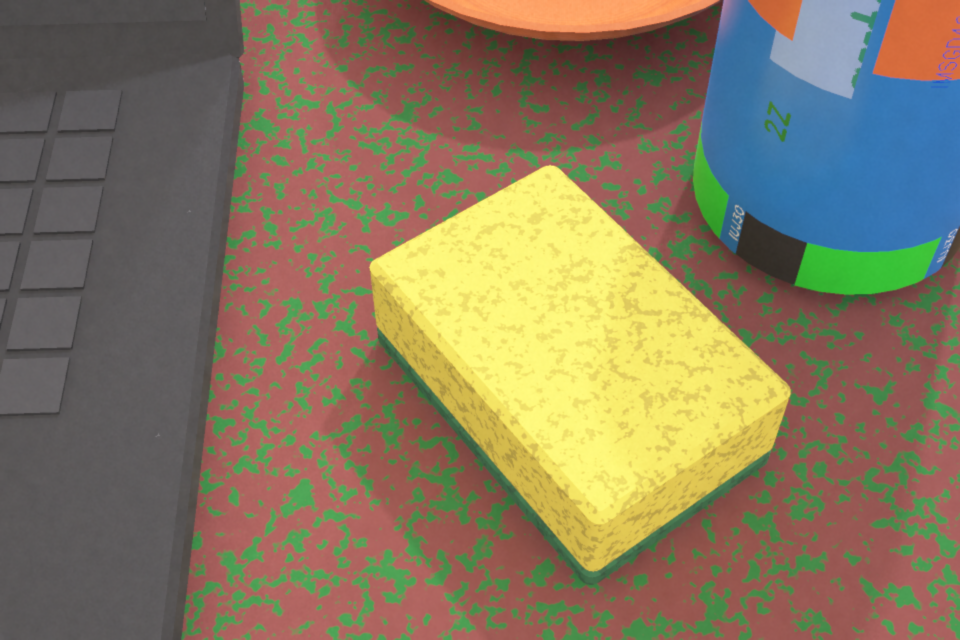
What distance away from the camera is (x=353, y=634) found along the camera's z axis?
0.28m

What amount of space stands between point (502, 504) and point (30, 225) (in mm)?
148

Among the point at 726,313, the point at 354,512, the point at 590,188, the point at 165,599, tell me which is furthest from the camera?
the point at 590,188

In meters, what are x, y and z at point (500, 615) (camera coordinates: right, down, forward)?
(0.005, 0.066, 0.287)

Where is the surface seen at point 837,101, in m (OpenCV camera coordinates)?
(0.079, -0.049, 0.285)

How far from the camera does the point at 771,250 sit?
330 millimetres

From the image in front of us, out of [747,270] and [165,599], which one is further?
[747,270]

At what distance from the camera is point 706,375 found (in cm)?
28.7

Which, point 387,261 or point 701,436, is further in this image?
point 387,261

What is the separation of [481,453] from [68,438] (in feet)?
0.32

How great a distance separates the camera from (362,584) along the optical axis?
0.29 meters

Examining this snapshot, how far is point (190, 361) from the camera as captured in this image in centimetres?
31.5

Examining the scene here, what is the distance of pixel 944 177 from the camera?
30.1 cm

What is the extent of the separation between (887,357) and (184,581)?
0.18 metres

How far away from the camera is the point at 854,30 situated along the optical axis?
0.883 ft

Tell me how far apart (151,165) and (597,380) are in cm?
14.7

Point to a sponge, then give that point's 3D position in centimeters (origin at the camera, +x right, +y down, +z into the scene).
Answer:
[576, 369], at (2.2, 1.1, 28.8)

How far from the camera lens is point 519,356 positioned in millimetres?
290
